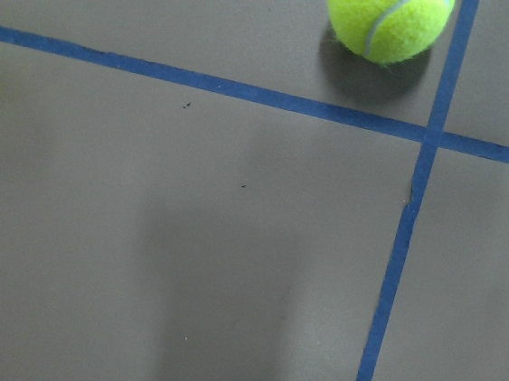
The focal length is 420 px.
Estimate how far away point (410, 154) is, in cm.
26.5
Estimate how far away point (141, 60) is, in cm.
27.7
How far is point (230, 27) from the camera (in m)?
0.270
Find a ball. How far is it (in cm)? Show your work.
Pixel: (386, 32)
Edges: (335, 32), (440, 32)
Size in the image = 440 - 335 = 105 px
True size ≈ 5.5 cm
Distance from the camera = focal length * true size / size in the image = 420 * 5.5 / 105 = 22.0 cm
